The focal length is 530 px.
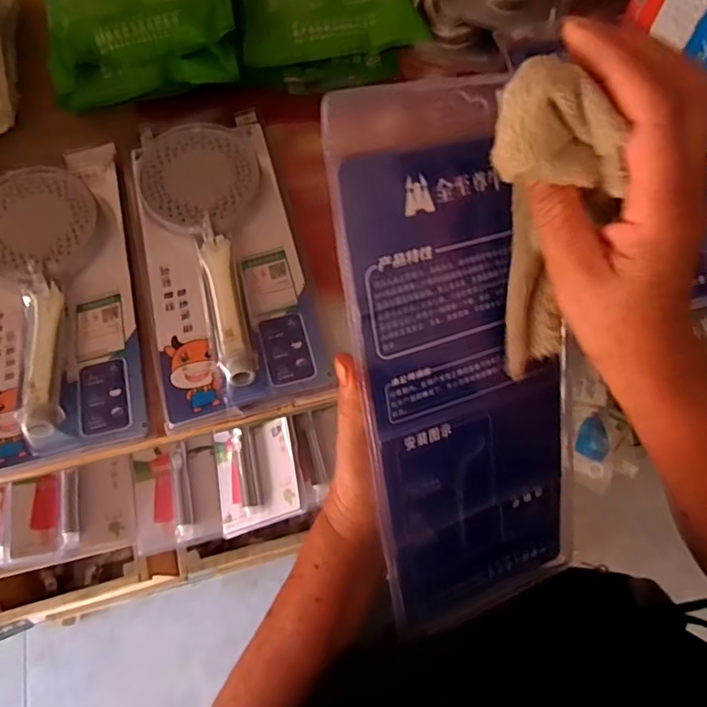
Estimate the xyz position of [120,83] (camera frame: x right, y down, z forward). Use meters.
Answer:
(-0.230, -0.266, 0.524)

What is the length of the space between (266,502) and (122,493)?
259 millimetres

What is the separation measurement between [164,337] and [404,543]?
25.1 cm

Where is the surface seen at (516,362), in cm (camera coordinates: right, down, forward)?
(9.0, 0.5, 29.4)

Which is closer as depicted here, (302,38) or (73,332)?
(73,332)

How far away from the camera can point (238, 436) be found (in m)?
0.824

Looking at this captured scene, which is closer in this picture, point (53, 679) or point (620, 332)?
point (620, 332)

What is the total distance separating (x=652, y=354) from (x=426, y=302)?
10.7cm

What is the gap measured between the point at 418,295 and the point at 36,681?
1592 millimetres

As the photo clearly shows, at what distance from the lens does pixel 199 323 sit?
0.438 metres

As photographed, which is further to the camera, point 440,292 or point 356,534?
point 356,534

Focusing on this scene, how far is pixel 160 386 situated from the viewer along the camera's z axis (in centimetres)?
41.7

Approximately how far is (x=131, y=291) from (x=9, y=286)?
108 millimetres

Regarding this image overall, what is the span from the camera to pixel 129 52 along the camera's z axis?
0.496 metres

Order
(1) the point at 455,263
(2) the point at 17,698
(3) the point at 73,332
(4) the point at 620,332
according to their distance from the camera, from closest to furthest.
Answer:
(4) the point at 620,332 → (1) the point at 455,263 → (3) the point at 73,332 → (2) the point at 17,698

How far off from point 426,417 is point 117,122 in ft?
1.535

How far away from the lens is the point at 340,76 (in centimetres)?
54.2

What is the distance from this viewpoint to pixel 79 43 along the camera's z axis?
48.3 centimetres

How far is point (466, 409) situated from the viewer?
0.995ft

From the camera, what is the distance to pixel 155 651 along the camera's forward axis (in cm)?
138.6

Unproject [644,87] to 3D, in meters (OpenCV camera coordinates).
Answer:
(0.106, -0.096, 0.193)

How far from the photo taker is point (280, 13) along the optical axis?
53.5 centimetres

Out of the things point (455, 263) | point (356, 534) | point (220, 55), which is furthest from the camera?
point (220, 55)
